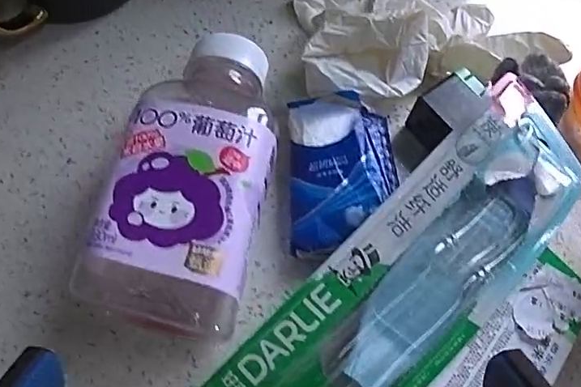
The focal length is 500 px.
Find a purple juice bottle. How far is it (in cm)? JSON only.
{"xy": [164, 255], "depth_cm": 17.7}
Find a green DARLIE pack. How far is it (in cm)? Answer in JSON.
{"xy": [399, 299], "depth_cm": 20.0}
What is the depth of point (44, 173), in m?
0.24
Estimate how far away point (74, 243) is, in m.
0.23
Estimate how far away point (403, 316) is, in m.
0.20
